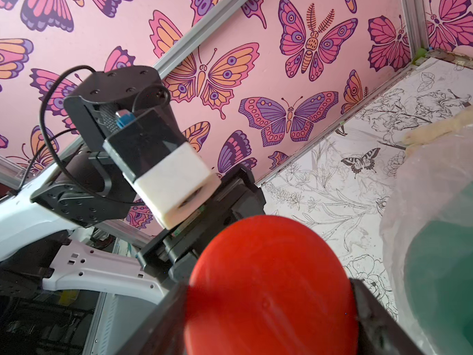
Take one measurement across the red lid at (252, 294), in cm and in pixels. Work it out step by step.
Physical size ~ 5.9 cm
Opposite edges: (188, 294), (352, 294)
Apparent size = 352 - 188 = 164 px
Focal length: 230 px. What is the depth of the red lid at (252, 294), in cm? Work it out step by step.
Distance = focal length * physical size / apparent size = 230 * 5.9 / 164 = 8.3 cm
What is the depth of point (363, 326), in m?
0.08
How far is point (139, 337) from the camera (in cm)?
6.7
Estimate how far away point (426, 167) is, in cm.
18.4
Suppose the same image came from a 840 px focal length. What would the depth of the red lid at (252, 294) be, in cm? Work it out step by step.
Distance = focal length * physical size / apparent size = 840 * 5.9 / 164 = 30.2 cm
